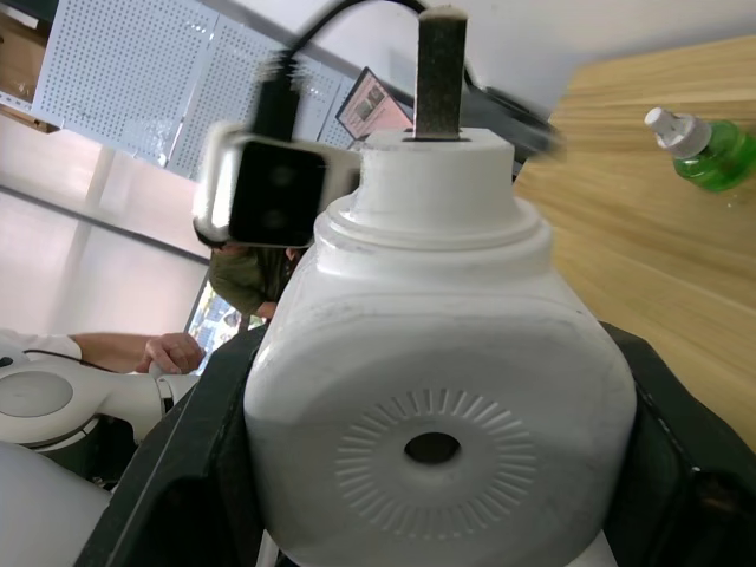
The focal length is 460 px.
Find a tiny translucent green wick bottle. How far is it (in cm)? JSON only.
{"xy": [715, 154], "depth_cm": 31.9}
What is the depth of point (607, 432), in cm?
6.4
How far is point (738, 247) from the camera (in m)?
0.30
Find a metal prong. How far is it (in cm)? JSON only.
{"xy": [442, 24], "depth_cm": 6.5}
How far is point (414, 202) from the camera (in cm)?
6.3
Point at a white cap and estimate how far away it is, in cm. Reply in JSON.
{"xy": [683, 135], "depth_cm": 31.6}
